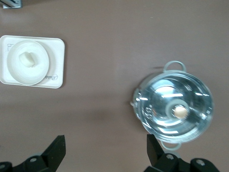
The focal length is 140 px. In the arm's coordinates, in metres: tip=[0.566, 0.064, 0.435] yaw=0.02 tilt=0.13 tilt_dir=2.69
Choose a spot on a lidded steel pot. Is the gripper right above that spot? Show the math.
Lidded steel pot: at (173, 111)
Spot straight below the gripper: (123, 94)
Error right in the image ≈ 0.158 m
Error up in the image ≈ -0.032 m
Image right, in the arm's axes = (cos(yaw), sin(yaw)) = (cos(0.02), sin(0.02)) = (1.000, 0.020)
Image up, in the arm's axes = (-sin(yaw), cos(yaw)) = (-0.020, 1.000)
Move = error right * image right + error up * image up = 0.158 * (1.000, 0.020) + (-0.032) * (-0.020, 1.000) = (0.159, -0.029) m
Goal = tip + move = (0.566, 0.064) + (0.159, -0.029) = (0.725, 0.035) m
Distance to move = sqrt(0.159^2 + (-0.029)^2) = 0.162 m
Lined up (within 0.02 m)? 0.162 >= 0.02, so no
